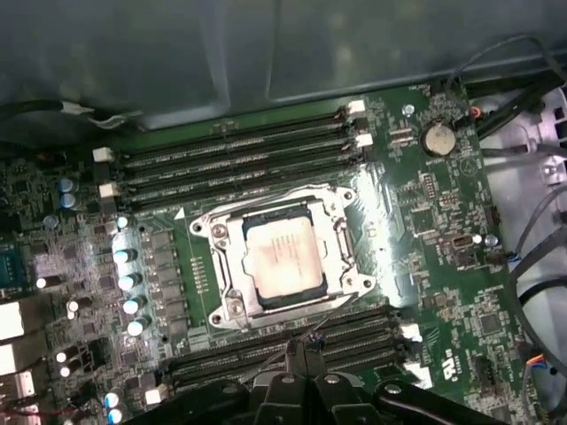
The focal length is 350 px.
Find the real distance, not the image one, between the green motherboard at (426, 229) and the cpu at (282, 258). Answer: In the real scene, the green motherboard at (426, 229) and the cpu at (282, 258) are separated by 97 millimetres, point to point.
Find the real distance, not the image one, between pixel (482, 186) and the metal-framed socket at (232, 281). Answer: In the real scene, pixel (482, 186) and the metal-framed socket at (232, 281) are separated by 175 millimetres, point to point.
Find the real distance, not the image one, between pixel (264, 283) and pixel (514, 267). Answer: In the real scene, pixel (264, 283) and pixel (514, 267) are separated by 168 millimetres, point to point.
Find the real distance, not the image one, between pixel (541, 349) and pixel (143, 28). Answer: In the real scene, pixel (541, 349) and pixel (143, 28) are separated by 277 millimetres, point to point.
Find the real distance, not the image one, between pixel (474, 82) and pixel (532, 301). Answer: In the real scene, pixel (474, 82) and pixel (532, 301) are separated by 161 millimetres, point to point.
Give me the range from the camera to pixel (514, 267). Answer: The estimated depth of pixel (514, 267) from the camera is 232 millimetres.
Guess how far pixel (474, 82) is from the lens. Answer: Seen from the camera, pixel (474, 82) lies at a depth of 251 millimetres.
The metal-framed socket at (232, 281) or pixel (143, 28): which one is nearer the camera? Answer: From the camera's viewpoint, the closer of the metal-framed socket at (232, 281) and pixel (143, 28) is pixel (143, 28).
